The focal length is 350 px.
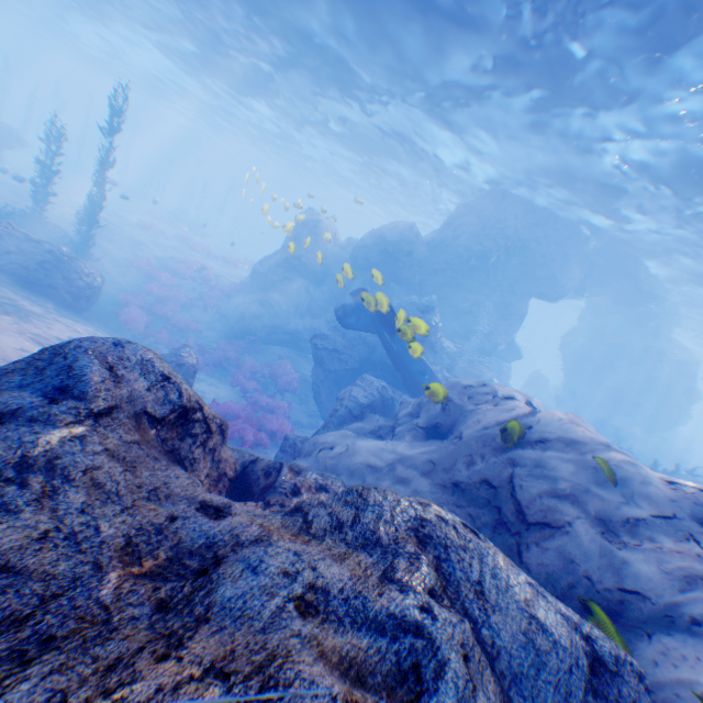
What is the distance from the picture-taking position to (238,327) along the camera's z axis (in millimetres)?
19266

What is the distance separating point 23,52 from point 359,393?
338 feet

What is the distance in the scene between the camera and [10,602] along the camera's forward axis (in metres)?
1.46

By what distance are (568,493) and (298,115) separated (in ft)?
98.4

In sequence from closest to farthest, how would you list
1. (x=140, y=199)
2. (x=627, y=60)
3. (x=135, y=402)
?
(x=135, y=402) < (x=627, y=60) < (x=140, y=199)

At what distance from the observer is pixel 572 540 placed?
13.8ft

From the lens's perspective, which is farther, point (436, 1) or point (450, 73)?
point (450, 73)

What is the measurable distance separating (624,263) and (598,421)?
47.2ft

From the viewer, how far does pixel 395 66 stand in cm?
1429

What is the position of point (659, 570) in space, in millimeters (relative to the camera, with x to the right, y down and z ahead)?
(3297, 2345, 3762)

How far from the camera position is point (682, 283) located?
888 inches

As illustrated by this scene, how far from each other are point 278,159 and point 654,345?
48277 millimetres

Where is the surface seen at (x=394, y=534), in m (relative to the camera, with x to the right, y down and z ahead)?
(0.31, 1.32, 2.53)

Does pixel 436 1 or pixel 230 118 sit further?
pixel 230 118

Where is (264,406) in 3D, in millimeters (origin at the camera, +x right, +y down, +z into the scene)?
(-3688, 2343, 14844)

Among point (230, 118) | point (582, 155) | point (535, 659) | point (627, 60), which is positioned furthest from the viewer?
point (230, 118)

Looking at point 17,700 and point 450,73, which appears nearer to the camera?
point 17,700

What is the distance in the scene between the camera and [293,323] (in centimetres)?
1967

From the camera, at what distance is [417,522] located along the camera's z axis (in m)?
2.72

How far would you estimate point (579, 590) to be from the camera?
155 inches

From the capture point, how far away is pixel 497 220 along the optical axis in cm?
2108

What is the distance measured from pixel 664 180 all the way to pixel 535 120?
5.34 meters

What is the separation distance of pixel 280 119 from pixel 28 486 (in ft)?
113
